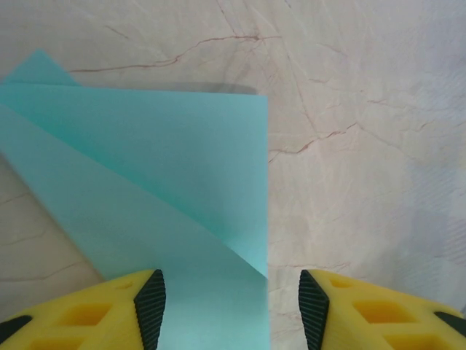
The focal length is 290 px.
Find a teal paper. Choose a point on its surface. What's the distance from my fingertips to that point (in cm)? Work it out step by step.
Where the fingertips would meet: pixel (231, 284), depth ≈ 9.3 cm
Teal paper: pixel (151, 178), depth ≈ 8.7 cm
Forward = object depth - fingertip depth = 8.7 - 9.3 = -0.6 cm
Right of the fingertips ≈ -2.4 cm
Down from the fingertips ≈ -3.4 cm
Straight-line distance = √(forward² + right² + down²) = √((-0.6)² + (-2.4)² + (-3.4)²) = 4.2 cm
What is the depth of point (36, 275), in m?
0.076
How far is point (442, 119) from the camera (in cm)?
23.8
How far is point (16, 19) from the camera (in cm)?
6.6
